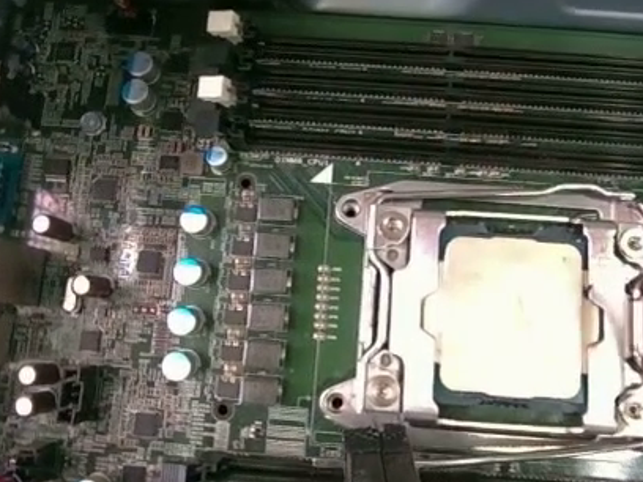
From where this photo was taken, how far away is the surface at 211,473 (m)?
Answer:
0.169
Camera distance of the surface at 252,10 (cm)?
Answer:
19.7
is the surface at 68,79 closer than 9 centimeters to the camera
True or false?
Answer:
false
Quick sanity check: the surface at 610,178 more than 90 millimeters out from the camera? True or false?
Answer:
true
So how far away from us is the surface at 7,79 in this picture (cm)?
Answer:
17.5
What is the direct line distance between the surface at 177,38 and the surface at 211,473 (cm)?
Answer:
13.0
